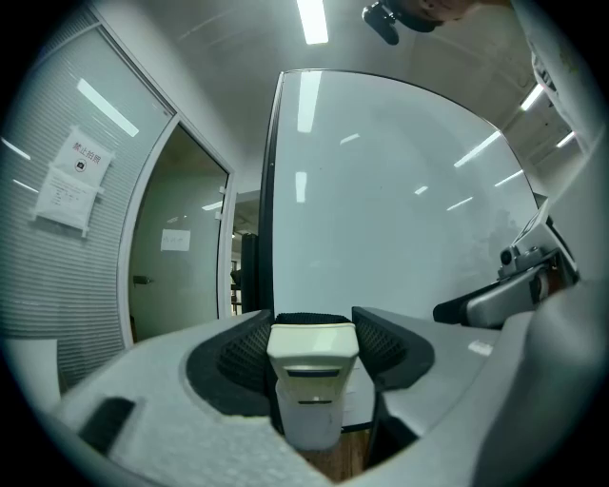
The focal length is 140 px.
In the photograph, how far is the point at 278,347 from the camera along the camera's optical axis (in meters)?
0.063

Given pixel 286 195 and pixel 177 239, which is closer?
pixel 286 195

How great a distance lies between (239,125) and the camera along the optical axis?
1.417 meters

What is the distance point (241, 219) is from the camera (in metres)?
2.073

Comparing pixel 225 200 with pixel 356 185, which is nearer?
pixel 356 185

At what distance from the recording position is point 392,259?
179 millimetres

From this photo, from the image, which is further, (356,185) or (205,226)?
(205,226)

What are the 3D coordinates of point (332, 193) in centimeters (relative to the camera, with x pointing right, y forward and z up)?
(3.8, 19.8, 7.0)

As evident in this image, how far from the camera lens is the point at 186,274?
3.252 feet

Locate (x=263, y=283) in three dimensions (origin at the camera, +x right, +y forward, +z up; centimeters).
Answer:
(-5.3, 16.9, -5.1)

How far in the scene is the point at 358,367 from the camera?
5.88 inches

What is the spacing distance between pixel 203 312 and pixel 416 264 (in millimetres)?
1587

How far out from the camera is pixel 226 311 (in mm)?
1285

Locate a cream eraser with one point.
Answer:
[309,380]

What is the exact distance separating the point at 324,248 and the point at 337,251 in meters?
0.018

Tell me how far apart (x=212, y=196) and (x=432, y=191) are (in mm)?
1666

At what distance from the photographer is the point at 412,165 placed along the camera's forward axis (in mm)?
205

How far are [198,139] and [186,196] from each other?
0.553 meters
